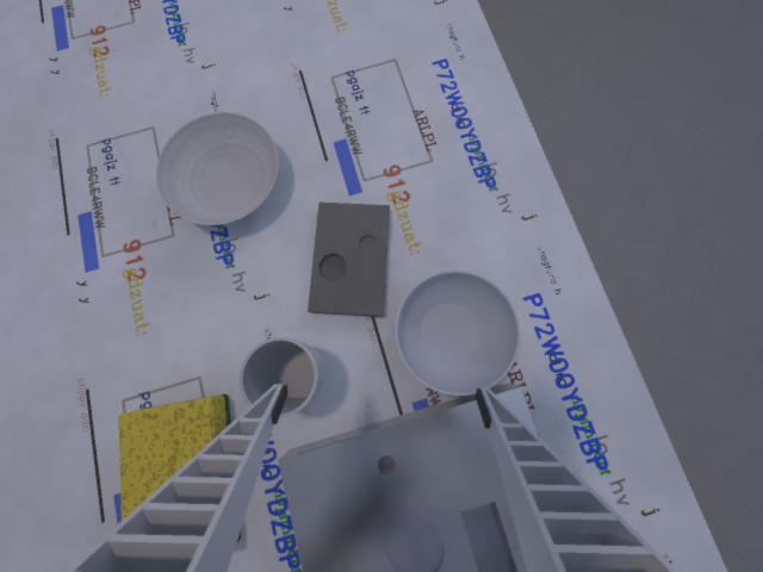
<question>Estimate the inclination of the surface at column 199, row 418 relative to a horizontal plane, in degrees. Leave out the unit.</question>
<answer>0</answer>
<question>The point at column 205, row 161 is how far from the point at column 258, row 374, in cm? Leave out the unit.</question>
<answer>18.8</answer>
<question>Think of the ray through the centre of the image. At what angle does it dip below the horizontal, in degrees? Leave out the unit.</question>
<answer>79</answer>
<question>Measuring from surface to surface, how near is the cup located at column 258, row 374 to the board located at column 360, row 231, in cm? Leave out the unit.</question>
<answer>2.5</answer>
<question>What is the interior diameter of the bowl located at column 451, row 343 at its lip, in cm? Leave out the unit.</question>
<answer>8.2</answer>
